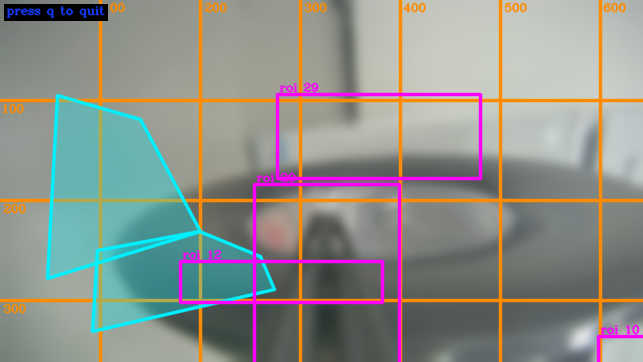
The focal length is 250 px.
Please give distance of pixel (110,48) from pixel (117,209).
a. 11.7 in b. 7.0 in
a

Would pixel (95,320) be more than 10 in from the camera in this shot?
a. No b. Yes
b

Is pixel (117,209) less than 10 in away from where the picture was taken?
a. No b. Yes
a

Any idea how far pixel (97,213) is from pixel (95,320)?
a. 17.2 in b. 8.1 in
b

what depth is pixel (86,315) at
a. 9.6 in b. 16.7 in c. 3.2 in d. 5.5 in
b

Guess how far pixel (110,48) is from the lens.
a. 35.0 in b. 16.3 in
b

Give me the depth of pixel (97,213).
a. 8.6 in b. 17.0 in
b

